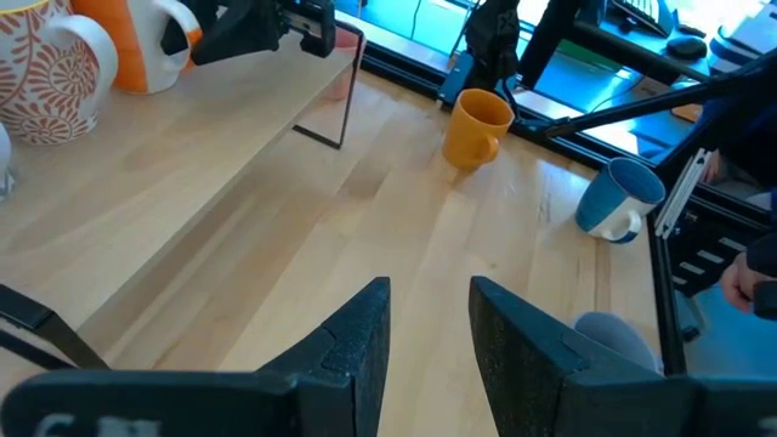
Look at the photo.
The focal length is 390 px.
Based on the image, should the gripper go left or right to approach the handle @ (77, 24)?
left

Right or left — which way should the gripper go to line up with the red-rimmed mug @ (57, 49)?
left

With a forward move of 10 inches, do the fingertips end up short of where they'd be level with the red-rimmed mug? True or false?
False.

